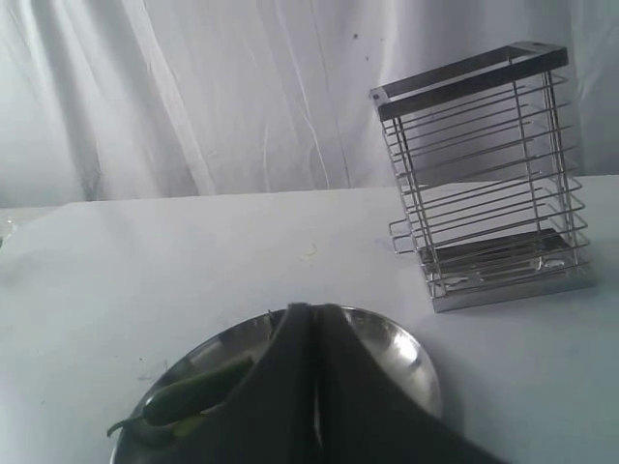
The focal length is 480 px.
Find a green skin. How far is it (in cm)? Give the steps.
Pixel: (181, 400)
Endpoints: (174, 383), (187, 417)
Apparent size = √((187 - 174)² + (417 - 383)²) = 36 px
Actual size ≈ 3.1 cm
Distance = focal length × actual size / apparent size = 480 × 3.1 / 36 = 41.3 cm
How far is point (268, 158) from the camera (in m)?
1.010
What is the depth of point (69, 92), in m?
1.147
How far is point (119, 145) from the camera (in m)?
1.167
